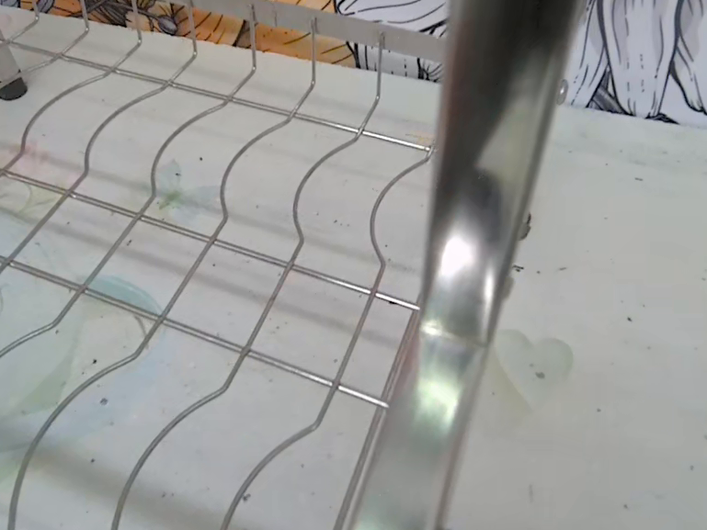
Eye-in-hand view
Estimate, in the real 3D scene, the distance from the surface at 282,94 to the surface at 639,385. 9.8 in
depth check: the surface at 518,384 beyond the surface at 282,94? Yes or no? No
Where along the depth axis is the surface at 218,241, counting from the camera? 12.1 in
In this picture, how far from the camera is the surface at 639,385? 10.2 in
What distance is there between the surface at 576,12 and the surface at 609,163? 10.9 in
